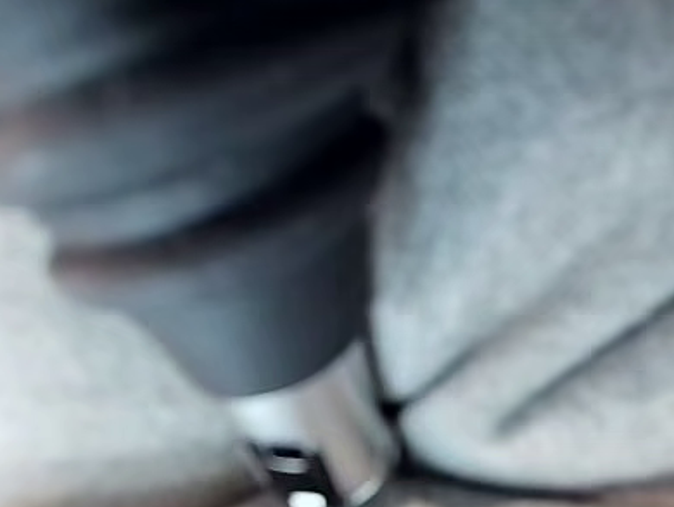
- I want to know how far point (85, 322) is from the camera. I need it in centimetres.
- Estimated at 6.7 centimetres.
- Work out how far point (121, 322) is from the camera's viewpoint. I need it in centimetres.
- It's 6.8 centimetres away.
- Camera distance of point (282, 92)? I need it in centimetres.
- The depth is 8.0 centimetres.
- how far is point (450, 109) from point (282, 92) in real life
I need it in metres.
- Roughly 0.026 metres in a straight line.
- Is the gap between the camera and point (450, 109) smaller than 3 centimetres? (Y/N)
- N
